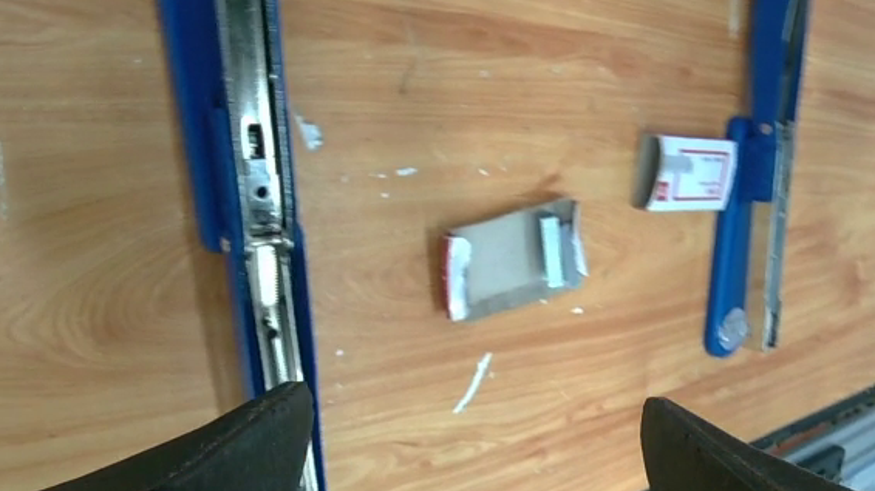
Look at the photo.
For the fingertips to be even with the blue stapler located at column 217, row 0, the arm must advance 0.096 meters.
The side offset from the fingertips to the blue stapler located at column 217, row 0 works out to 0.075 meters left.
